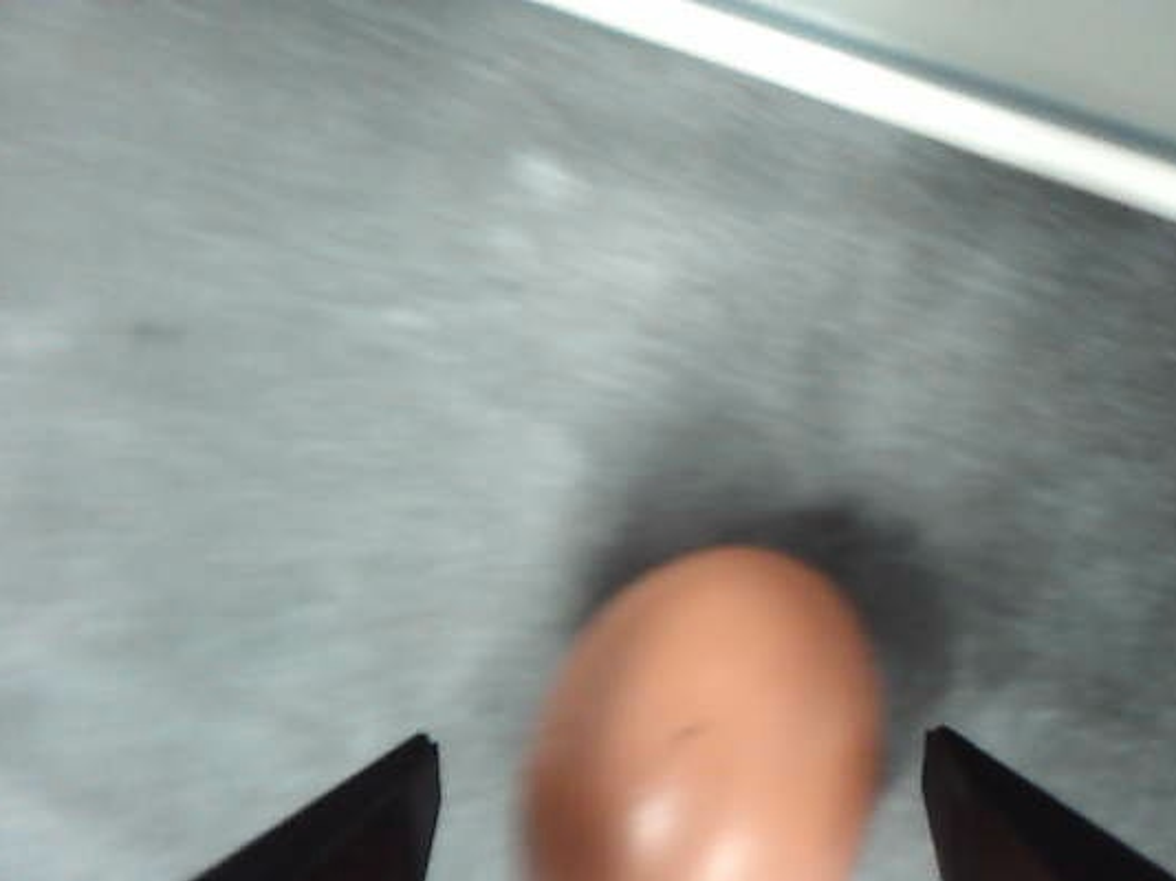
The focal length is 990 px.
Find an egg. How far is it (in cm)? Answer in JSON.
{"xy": [699, 787], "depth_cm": 11.0}
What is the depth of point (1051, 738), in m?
0.138
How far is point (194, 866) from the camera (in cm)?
15.6
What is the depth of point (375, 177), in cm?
15.8
